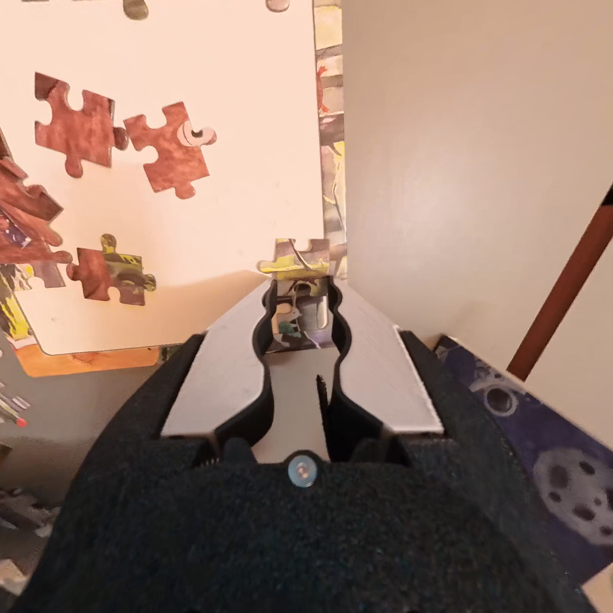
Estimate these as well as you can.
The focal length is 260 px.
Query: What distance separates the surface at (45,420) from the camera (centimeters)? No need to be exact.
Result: Depth: 19 cm.
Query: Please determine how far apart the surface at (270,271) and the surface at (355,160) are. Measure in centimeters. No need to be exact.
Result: approx 8 cm
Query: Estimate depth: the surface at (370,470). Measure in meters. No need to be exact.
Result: It's 0.05 m away.
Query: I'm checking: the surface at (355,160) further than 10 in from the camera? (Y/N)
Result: N
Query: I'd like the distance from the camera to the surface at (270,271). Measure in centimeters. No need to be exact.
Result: Maybe 16 cm.
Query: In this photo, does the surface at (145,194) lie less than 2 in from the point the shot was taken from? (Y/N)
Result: N
